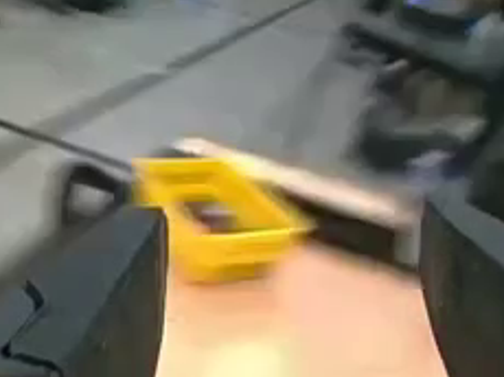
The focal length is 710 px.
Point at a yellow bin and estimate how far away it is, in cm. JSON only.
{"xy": [226, 255], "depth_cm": 62.7}
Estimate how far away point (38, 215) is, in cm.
235.8
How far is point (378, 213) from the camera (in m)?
0.821
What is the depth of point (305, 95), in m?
4.162
